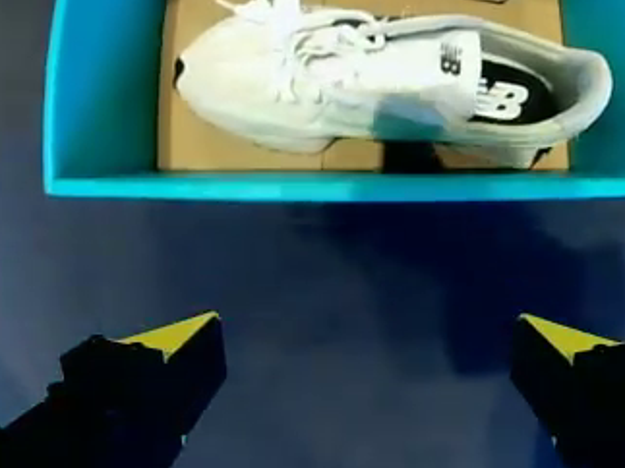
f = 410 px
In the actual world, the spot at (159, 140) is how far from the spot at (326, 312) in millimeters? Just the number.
205

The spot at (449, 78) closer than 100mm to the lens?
no

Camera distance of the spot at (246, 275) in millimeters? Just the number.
347

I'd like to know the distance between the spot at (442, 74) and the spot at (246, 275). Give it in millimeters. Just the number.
230

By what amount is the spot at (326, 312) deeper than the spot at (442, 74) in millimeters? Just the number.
148

